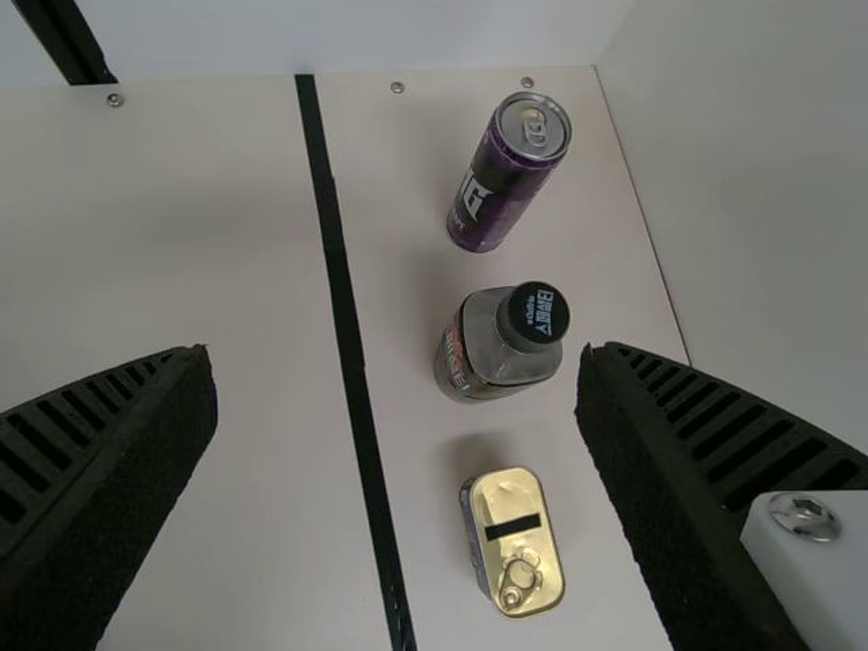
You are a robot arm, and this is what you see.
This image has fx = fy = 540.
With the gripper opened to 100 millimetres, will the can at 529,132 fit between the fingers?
yep

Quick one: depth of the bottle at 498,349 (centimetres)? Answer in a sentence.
Measured from the camera, the bottle at 498,349 is 32.6 centimetres away.

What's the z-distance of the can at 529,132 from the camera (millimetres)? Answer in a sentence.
The distance between the lens and the can at 529,132 is 358 millimetres.

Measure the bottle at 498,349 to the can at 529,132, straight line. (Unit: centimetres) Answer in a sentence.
The direct distance between the bottle at 498,349 and the can at 529,132 works out to 15.0 centimetres.

